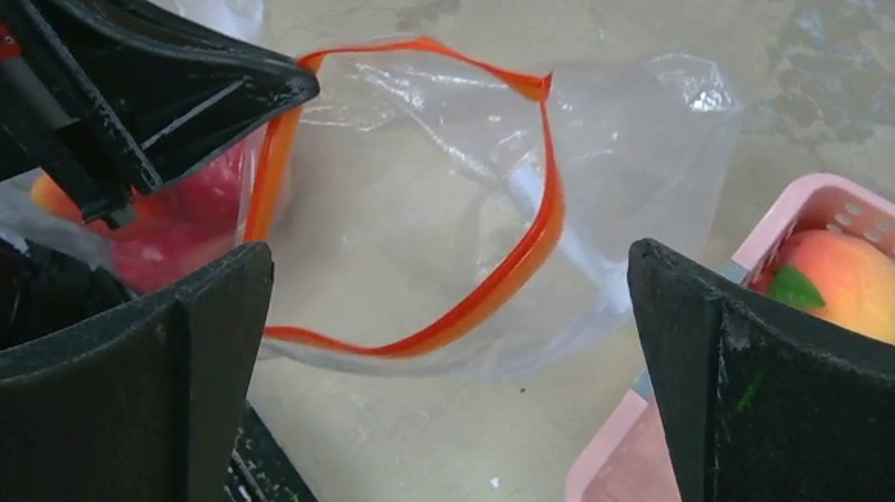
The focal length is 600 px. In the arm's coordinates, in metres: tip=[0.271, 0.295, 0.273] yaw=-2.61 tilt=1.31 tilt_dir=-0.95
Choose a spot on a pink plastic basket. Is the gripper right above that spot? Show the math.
Pink plastic basket: pixel (612, 492)
Where the gripper would land: (579, 366)
Offset right in the image ≈ 0.014 m
Offset up in the image ≈ -0.071 m
Image right, in the arm's axes = (cos(yaw), sin(yaw)) = (cos(-2.61), sin(-2.61)) = (-0.862, -0.507)
Image up, in the arm's axes = (-sin(yaw), cos(yaw)) = (0.507, -0.862)
Move = offset right × image right + offset up × image up = 0.014 × (-0.862, -0.507) + (-0.071) × (0.507, -0.862) = (-0.048, 0.054) m
Goal = tip + move = (0.271, 0.295) + (-0.048, 0.054) = (0.223, 0.349) m
Length of the move = √((-0.048)² + 0.054²) = 0.072 m
Lined up (within 0.02 m)? 0.072 ≥ 0.02, so no
